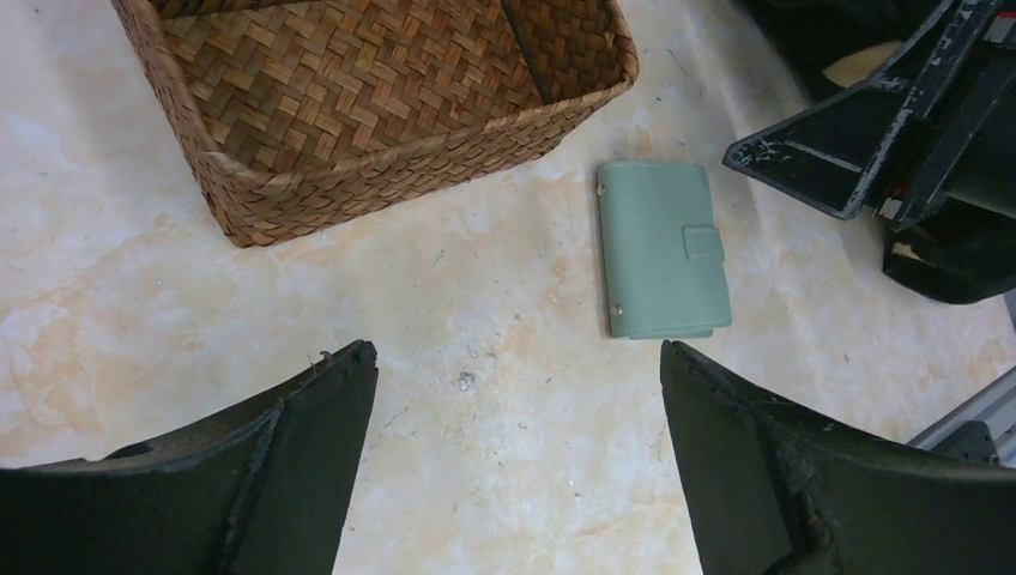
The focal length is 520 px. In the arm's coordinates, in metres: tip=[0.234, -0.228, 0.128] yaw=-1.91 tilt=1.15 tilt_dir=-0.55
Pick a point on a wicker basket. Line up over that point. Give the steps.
Wicker basket: at (348, 104)
Spot straight below the gripper: (416, 377)
Offset right in the image ≈ -0.044 m
Offset up in the image ≈ 0.132 m
Image right, in the arm's axes = (cos(yaw), sin(yaw)) = (cos(-1.91), sin(-1.91)) = (-0.333, -0.943)
Image up, in the arm's axes = (-sin(yaw), cos(yaw)) = (0.943, -0.333)
Move = offset right × image right + offset up × image up = -0.044 × (-0.333, -0.943) + 0.132 × (0.943, -0.333) = (0.139, -0.002) m
Target = tip + move = (0.234, -0.228) + (0.139, -0.002) = (0.373, -0.230) m
Distance to move = √(0.139² + (-0.002)²) = 0.139 m
Lined up before moving (within 0.02 m)? 0.139 ≥ 0.02, so no
